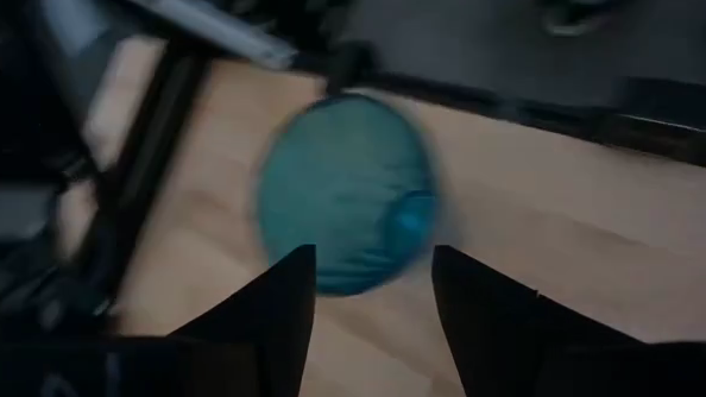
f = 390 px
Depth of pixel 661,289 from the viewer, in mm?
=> about 240 millimetres
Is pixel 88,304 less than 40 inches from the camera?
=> yes
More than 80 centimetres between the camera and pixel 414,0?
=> yes
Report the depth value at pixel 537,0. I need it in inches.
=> about 43.1 inches
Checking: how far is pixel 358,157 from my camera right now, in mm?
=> about 163 millimetres
